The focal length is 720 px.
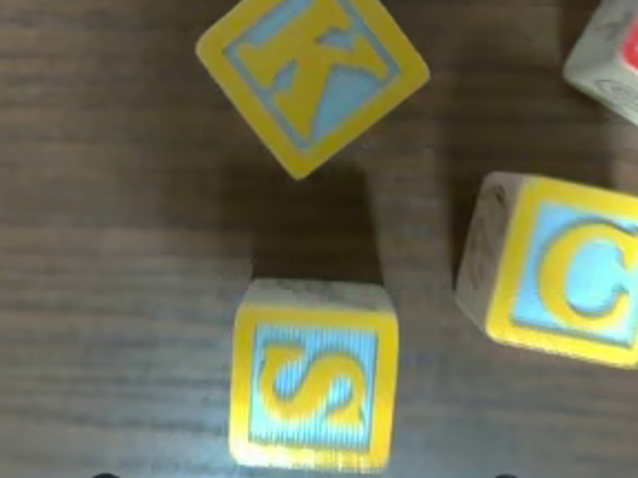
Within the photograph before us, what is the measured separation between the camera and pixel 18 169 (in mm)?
157

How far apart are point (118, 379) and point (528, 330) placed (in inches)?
3.56

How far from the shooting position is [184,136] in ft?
0.511

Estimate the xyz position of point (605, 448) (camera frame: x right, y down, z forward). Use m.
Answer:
(0.065, 0.048, 0.163)

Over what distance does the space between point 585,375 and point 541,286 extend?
0.044 m

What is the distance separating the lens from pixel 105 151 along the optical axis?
156 millimetres

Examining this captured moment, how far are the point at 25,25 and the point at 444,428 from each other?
0.419 feet

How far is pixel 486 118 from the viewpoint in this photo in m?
0.155

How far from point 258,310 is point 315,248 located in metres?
0.032

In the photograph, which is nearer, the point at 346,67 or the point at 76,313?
the point at 346,67

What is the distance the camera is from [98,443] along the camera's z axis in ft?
0.535

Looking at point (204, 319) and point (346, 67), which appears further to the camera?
point (204, 319)

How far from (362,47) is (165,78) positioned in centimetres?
5.1

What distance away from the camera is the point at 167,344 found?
0.161 m

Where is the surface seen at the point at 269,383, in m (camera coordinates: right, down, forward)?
(-0.009, 0.027, 0.131)

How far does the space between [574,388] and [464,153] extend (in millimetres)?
58

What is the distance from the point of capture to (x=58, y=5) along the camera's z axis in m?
0.153

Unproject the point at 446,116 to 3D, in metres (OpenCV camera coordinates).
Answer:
(0.027, -0.026, 0.155)

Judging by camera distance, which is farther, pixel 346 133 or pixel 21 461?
pixel 21 461

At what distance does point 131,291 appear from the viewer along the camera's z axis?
0.159 m

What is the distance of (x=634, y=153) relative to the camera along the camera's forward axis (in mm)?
156
